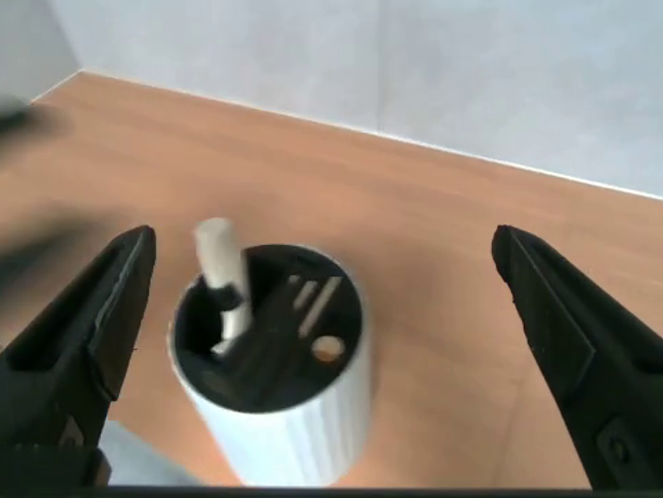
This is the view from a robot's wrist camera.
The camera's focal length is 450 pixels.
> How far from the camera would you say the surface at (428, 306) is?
Depth: 58.1 cm.
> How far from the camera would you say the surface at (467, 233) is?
Depth: 65.7 cm.
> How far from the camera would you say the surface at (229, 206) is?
Depth: 73.3 cm.
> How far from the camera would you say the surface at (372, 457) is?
Depth: 46.4 cm.
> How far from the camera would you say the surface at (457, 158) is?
Depth: 77.0 cm.
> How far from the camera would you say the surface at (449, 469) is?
Depth: 45.4 cm.
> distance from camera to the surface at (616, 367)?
The surface at (616, 367) sits about 8.1 cm away.
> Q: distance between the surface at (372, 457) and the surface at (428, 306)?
Looks like 19.9 cm.
